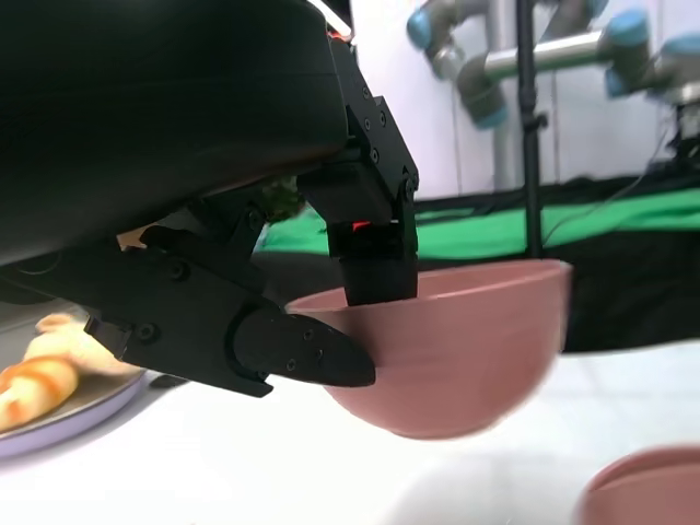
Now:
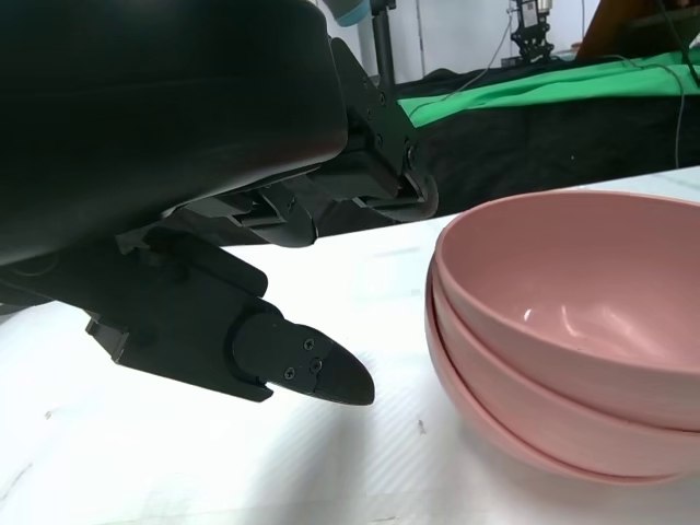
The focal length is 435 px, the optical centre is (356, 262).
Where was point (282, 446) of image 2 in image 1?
out of view
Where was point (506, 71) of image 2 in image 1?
[663, 181]
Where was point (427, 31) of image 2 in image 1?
[564, 132]
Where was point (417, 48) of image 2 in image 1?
[552, 148]
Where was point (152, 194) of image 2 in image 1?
on the gripper
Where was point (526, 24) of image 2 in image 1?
[685, 136]
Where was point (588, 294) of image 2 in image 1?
out of view
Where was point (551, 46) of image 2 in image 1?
out of view
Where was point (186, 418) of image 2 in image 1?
out of view
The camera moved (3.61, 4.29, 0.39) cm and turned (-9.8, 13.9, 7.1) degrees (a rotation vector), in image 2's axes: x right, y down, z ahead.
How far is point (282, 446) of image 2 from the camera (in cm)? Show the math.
In image 1: out of view, so can't triangulate
Depth: about 21.0 cm
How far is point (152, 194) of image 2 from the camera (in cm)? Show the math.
In image 1: it moves with the camera, so can't triangulate
Depth: about 6.5 cm
